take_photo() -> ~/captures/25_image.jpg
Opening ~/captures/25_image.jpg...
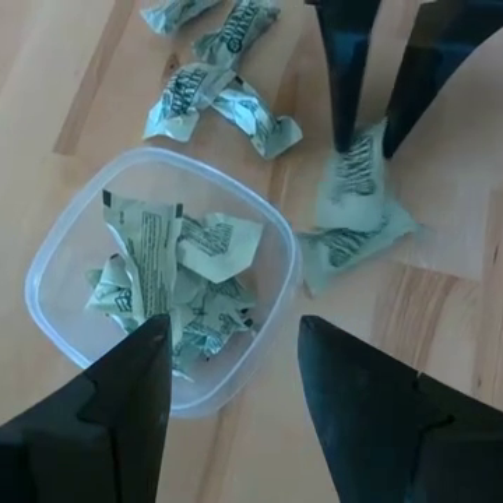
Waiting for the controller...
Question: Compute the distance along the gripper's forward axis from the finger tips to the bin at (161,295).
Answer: 2.1 inches

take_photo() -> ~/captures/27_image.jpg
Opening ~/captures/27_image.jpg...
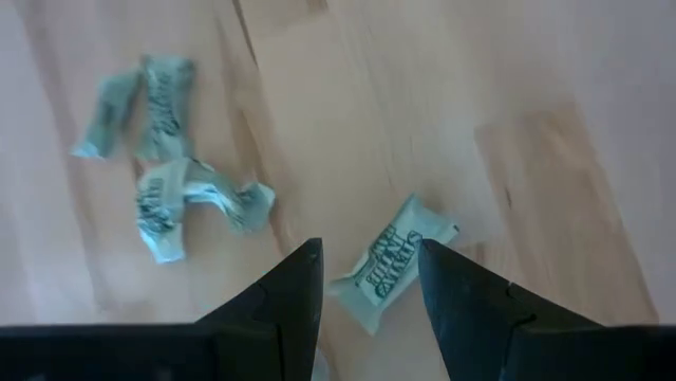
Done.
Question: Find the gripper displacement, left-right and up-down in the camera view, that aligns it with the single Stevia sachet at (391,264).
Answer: 0.5 inches to the right, 1.0 inches down

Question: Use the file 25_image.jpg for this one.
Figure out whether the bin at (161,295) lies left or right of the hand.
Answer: left

